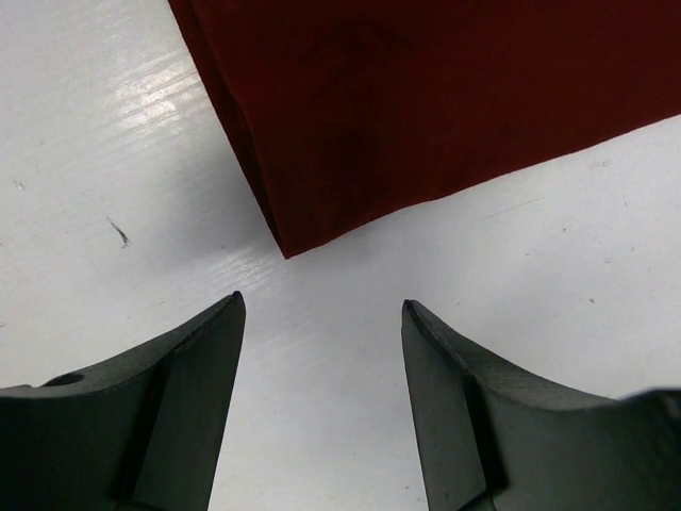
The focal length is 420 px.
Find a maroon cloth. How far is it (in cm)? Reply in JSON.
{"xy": [363, 109], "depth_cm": 16.7}
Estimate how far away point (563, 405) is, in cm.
6.0
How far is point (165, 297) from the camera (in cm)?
18.9
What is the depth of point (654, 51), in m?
0.178
